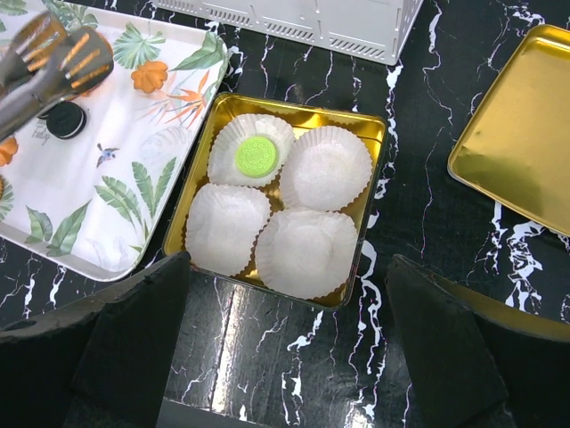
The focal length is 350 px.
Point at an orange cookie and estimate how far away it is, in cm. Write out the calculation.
Location: (149, 78)
Edges: (134, 85), (166, 68)
Apparent size = sqrt((166 - 134)^2 + (85 - 68)^2) = 36 px
Actual size: about 4.4 cm
Distance = focal length * actual size / apparent size = 350 * 4.4 / 36 = 42.8 cm
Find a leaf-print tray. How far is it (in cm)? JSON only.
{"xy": [84, 198], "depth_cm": 39.9}
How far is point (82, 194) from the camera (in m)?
0.40
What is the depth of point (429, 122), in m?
0.34
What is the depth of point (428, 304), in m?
0.10
